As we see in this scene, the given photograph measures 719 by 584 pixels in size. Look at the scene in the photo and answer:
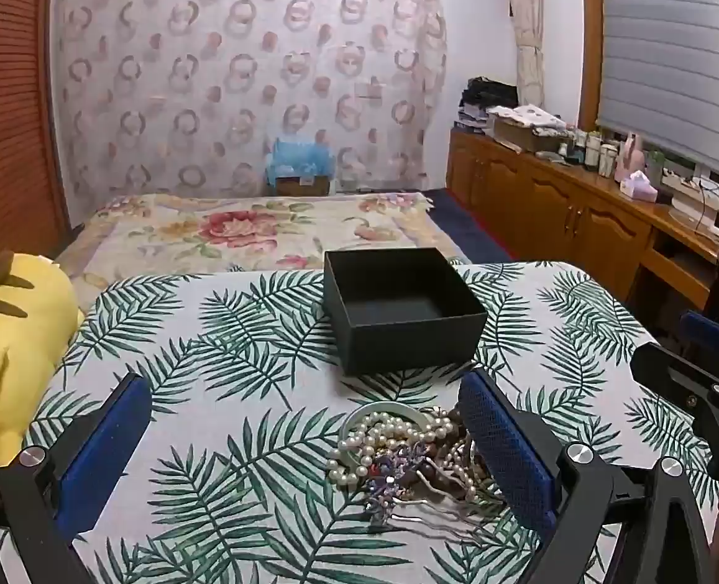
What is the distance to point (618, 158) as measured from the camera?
54.61 inches

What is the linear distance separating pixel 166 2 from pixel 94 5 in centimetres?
43.5

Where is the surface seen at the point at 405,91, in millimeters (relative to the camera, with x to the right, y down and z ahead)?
(304, -1174, 2034)

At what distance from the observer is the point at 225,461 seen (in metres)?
0.24

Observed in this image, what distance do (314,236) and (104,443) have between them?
1.20m

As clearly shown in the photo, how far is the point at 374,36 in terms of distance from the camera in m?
1.84

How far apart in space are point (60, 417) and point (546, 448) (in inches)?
13.20

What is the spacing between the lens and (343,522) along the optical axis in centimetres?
21.4

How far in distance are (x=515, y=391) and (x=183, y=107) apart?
210.7 centimetres

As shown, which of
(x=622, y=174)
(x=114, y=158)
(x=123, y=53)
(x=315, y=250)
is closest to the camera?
(x=315, y=250)

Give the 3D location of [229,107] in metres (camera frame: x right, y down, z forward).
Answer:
(-0.694, -1.016, 1.843)

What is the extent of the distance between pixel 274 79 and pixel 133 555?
217.3cm

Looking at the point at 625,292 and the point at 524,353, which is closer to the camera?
the point at 524,353

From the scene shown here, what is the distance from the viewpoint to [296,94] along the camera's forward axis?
1923 mm

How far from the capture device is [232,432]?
10.33 inches

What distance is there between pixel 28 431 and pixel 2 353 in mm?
271

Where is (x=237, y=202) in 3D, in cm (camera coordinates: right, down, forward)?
(-47.2, -35.0, 141.1)

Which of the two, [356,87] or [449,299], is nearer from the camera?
[449,299]

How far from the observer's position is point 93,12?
127.0 centimetres

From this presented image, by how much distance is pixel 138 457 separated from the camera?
22.6cm

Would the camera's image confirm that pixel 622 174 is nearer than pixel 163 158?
Yes

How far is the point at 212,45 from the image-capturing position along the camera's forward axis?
1.63 metres

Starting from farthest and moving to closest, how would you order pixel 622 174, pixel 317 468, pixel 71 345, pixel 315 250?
pixel 622 174 → pixel 315 250 → pixel 71 345 → pixel 317 468
